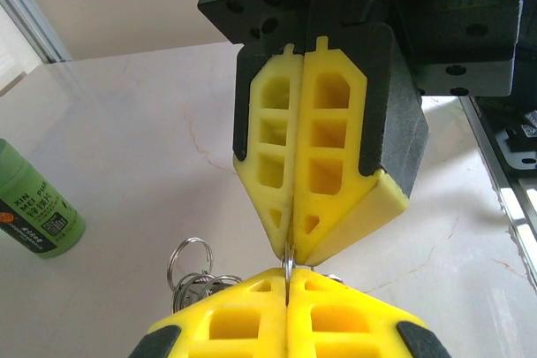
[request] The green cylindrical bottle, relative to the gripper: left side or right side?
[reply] left
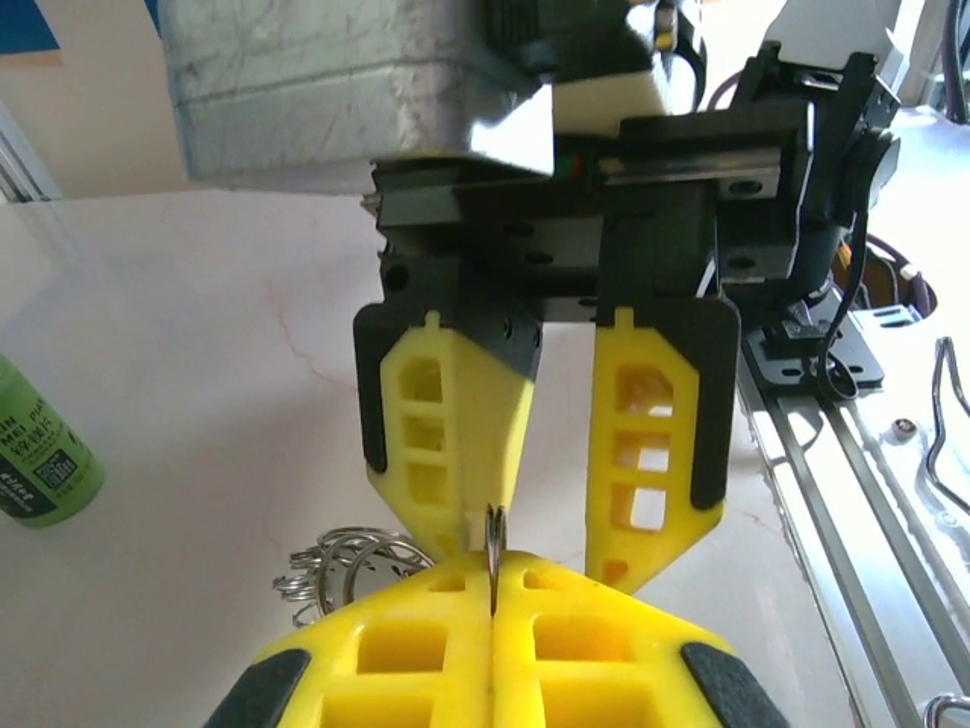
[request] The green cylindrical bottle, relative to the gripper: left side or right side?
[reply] left
